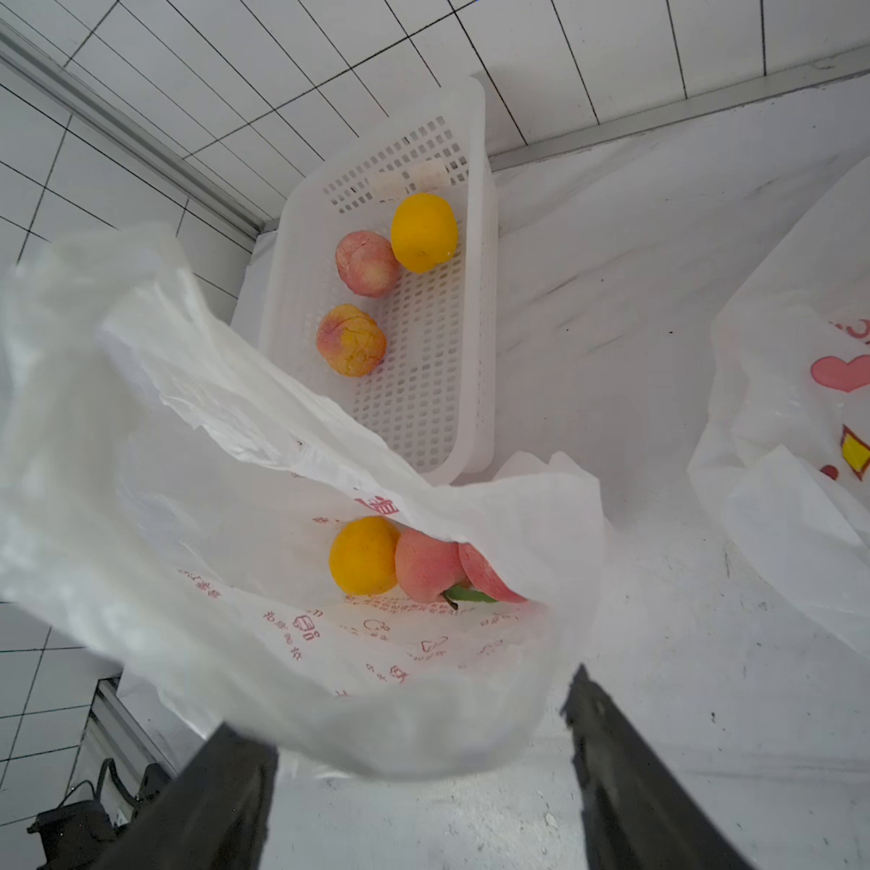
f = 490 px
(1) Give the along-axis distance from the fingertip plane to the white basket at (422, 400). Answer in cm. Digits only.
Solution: 39.8
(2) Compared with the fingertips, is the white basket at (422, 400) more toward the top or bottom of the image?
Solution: top
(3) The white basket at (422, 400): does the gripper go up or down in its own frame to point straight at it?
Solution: down
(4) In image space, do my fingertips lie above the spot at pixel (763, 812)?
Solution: yes
